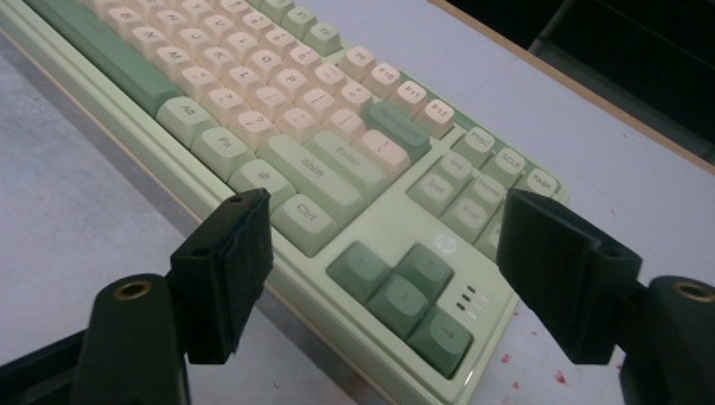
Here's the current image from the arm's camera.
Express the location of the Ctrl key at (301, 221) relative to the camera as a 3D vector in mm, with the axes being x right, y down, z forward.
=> (-21, 7, 139)
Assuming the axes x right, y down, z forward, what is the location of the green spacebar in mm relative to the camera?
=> (-106, -63, 164)
